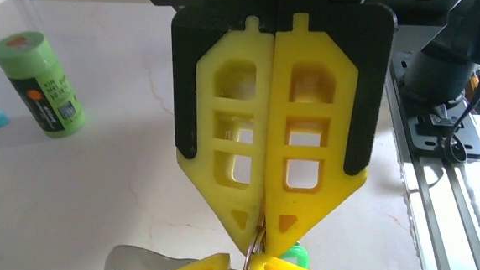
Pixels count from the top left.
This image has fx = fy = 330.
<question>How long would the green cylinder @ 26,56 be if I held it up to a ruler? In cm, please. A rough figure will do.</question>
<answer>11</answer>
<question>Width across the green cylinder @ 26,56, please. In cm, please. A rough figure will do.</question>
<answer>5</answer>
